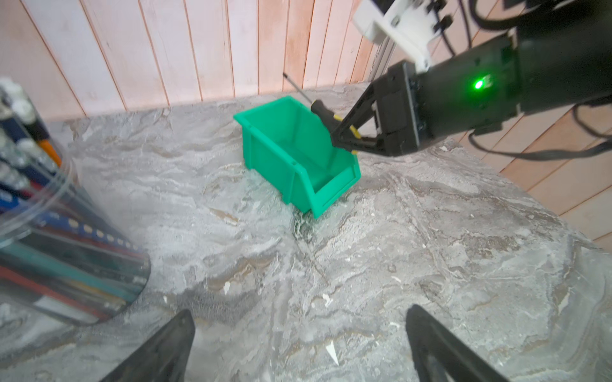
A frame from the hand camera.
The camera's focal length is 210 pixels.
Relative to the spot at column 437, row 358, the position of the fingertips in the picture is higher.
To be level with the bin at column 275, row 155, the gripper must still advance 22.8 cm.
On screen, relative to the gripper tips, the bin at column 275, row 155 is higher.
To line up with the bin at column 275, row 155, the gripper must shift left.
